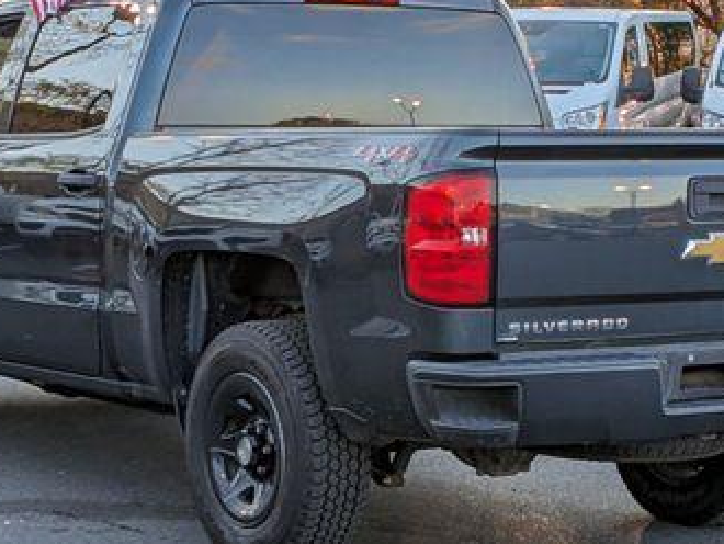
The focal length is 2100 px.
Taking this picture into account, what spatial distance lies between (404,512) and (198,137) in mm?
1641

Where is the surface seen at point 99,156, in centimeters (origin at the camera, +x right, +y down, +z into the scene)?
(-88, -39, 710)

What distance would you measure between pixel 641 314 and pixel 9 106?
2.98 meters

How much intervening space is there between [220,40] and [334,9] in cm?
48

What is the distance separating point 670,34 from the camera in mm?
22532

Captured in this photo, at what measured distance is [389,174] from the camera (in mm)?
5768

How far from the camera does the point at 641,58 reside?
816 inches

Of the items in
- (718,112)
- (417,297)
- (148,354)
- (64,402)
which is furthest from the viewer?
(718,112)

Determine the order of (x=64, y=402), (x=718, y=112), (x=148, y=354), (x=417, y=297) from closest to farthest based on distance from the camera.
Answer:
1. (x=417, y=297)
2. (x=148, y=354)
3. (x=64, y=402)
4. (x=718, y=112)

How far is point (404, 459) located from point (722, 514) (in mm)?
1253

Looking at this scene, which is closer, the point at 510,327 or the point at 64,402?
the point at 510,327

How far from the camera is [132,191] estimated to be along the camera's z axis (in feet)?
22.6

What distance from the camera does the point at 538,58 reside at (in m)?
20.2

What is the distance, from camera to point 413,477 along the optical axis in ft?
26.5

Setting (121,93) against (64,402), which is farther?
(64,402)

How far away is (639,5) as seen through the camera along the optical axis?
95.4 feet

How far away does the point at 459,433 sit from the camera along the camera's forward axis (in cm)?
570

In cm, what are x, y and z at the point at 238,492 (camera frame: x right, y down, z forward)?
(-39, 69, 652)

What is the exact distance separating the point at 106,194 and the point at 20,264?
663 mm

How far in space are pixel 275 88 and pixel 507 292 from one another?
194cm

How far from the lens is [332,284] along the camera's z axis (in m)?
5.99

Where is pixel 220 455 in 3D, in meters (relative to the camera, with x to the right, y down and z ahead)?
(-0.44, 0.57, 6.58)

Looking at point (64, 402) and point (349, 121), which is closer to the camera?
point (349, 121)
